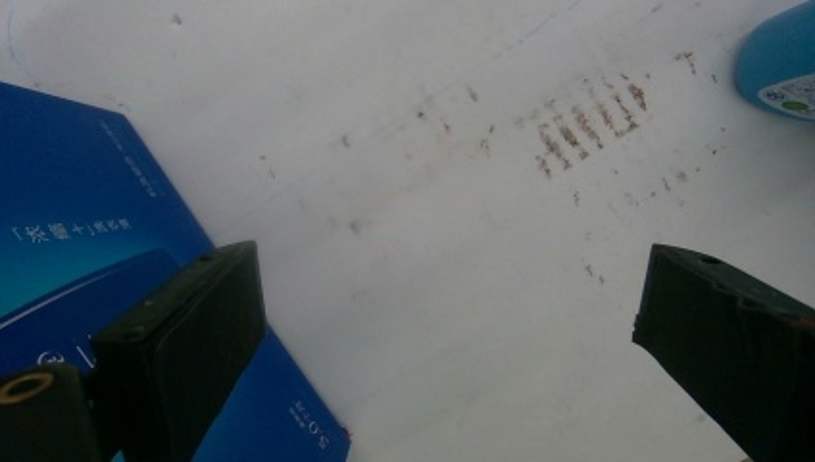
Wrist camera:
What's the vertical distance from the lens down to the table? The camera is 0.251 m above the table.
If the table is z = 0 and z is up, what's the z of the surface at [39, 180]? The surface at [39, 180] is 0.089 m above the table.
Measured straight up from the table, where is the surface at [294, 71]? The surface at [294, 71] is 0.000 m above the table.
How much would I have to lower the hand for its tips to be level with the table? The tool tip's height over the table is 0.139 m.
